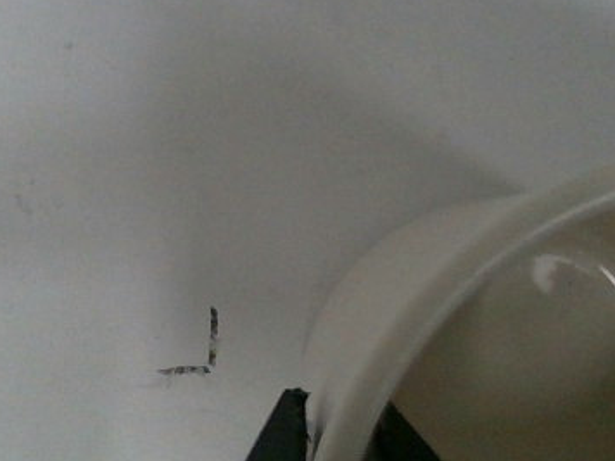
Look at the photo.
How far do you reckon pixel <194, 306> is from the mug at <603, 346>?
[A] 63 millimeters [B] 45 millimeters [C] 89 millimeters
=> [C] 89 millimeters
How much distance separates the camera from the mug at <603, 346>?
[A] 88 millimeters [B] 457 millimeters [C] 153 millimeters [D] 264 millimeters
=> [C] 153 millimeters
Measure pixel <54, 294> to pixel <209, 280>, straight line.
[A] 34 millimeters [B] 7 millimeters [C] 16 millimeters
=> [A] 34 millimeters
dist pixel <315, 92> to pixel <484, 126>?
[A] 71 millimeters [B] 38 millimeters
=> [B] 38 millimeters
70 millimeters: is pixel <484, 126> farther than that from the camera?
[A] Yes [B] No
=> [A] Yes
